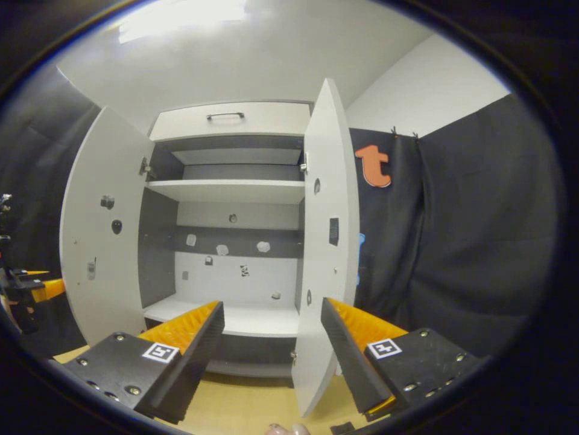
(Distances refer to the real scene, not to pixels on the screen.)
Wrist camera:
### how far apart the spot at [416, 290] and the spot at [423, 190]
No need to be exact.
Around 50 centimetres.

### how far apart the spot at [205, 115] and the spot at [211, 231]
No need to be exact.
Around 38 centimetres.

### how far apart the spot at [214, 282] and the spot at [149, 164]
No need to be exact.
Around 40 centimetres.

